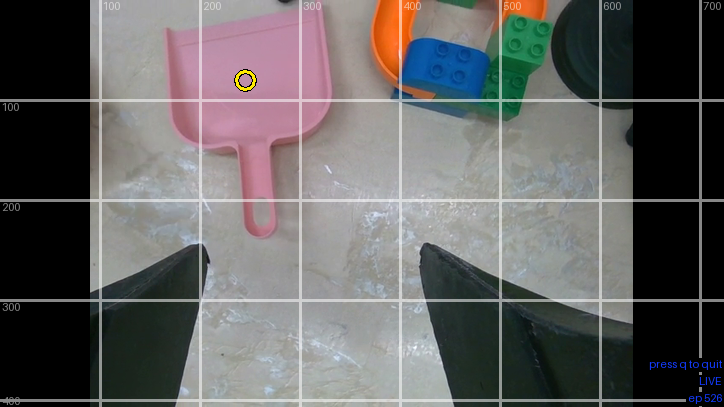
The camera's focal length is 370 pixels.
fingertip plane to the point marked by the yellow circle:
23 cm.
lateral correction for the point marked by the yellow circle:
Left.
